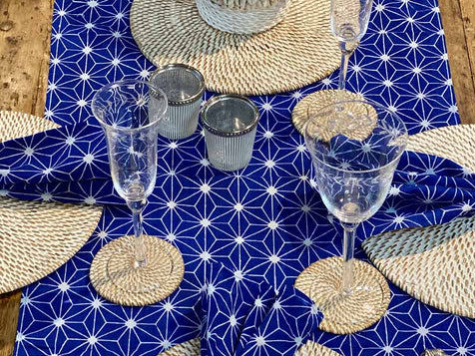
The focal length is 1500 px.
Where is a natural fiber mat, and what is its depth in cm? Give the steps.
Location: (231, 51)
Opposite edges: (131, 23), (338, 49)
Apparent size = sqrt((338 - 131)**2 + (49 - 23)**2) = 209 px
Physical size ~ 27.8 cm
Depth = focal length * physical size / apparent size = 1500 * 27.8 / 209 = 199.5 cm
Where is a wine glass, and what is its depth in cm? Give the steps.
Location: (132, 168)
Opposite edges: (130, 80), (136, 289)
Apparent size = sqrt((136 - 130)**2 + (289 - 80)**2) = 209 px
Physical size ~ 23.3 cm
Depth = focal length * physical size / apparent size = 1500 * 23.3 / 209 = 167.2 cm
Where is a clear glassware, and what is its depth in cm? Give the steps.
Location: (354, 169)
Opposite edges: (356, 101), (356, 306)
Apparent size = 306 - 101 = 205 px
Physical size ~ 23.3 cm
Depth = focal length * physical size / apparent size = 1500 * 23.3 / 205 = 170.5 cm
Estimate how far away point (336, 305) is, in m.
1.707
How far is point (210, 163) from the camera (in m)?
1.855
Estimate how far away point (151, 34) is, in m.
2.008
